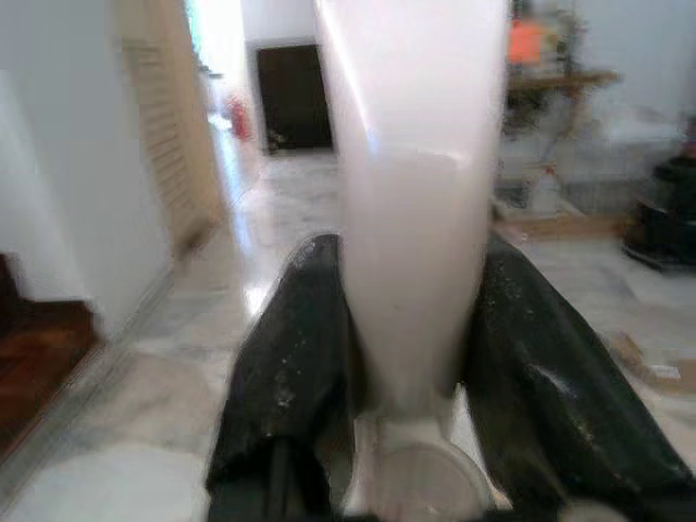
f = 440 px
Measured from the camera, the spot at x=373, y=263 is 6.1 cm away.
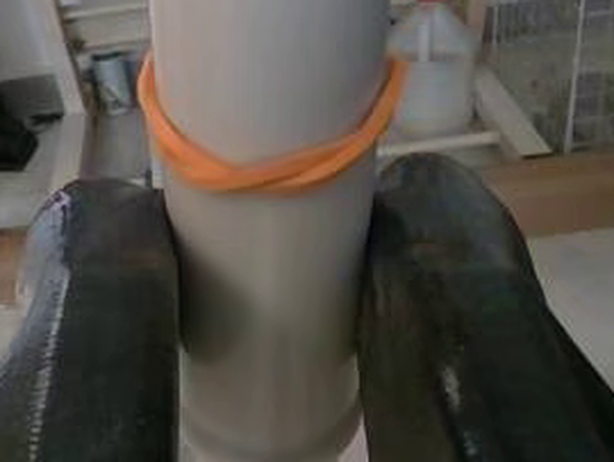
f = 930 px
Measured from the camera, the spot at x=330, y=388 is 10.2 cm away.
